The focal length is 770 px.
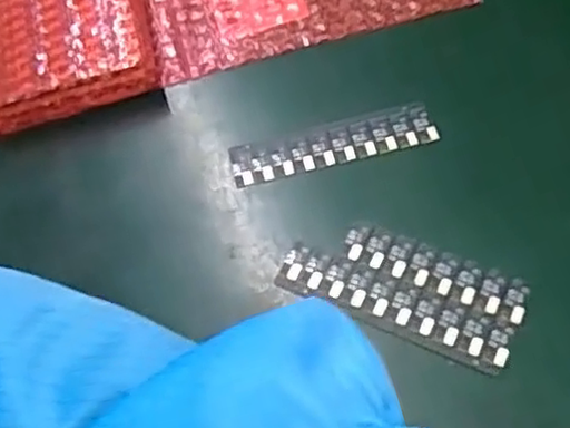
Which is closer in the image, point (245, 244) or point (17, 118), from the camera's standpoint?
point (245, 244)

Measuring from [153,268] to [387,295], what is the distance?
10.7cm

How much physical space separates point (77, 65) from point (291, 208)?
13.8 centimetres

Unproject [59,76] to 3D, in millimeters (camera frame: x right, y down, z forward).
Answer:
(-118, -72, 389)

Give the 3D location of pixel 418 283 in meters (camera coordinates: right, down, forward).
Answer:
(0.056, 0.029, 0.337)

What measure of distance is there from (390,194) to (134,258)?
0.404ft

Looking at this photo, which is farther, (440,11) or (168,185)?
(440,11)

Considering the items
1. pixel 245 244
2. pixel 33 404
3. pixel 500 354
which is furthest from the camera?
pixel 245 244

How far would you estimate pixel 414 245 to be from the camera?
1.132ft

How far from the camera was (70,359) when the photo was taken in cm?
25.1

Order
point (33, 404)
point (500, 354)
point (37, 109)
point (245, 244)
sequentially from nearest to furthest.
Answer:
1. point (33, 404)
2. point (500, 354)
3. point (245, 244)
4. point (37, 109)

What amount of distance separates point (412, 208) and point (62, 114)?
0.609 ft

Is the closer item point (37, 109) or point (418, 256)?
point (418, 256)

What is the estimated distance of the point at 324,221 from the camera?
1.168 ft

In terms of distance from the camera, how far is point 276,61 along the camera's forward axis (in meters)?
0.41

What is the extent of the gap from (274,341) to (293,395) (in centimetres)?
1.8

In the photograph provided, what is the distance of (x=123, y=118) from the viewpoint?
0.41 m

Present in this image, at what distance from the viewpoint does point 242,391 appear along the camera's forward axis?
22.3 cm

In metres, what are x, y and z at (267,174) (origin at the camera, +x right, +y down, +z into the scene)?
(-0.009, -0.019, 0.372)

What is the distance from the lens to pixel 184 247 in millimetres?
357

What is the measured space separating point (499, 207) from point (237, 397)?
0.19 meters

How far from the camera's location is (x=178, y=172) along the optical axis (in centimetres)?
37.8

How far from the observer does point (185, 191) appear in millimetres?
371
